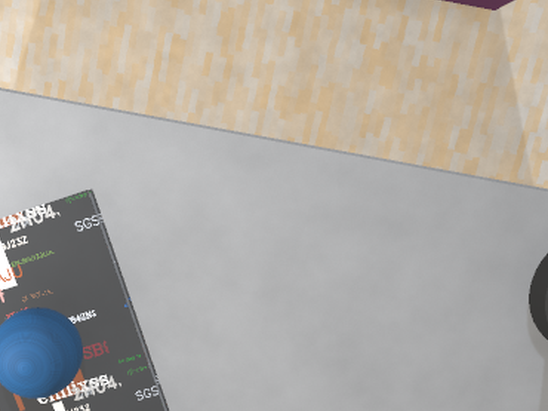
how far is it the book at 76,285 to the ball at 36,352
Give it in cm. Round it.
~6 cm

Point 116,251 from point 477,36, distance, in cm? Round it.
~91 cm

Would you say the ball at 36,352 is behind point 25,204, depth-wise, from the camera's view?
no

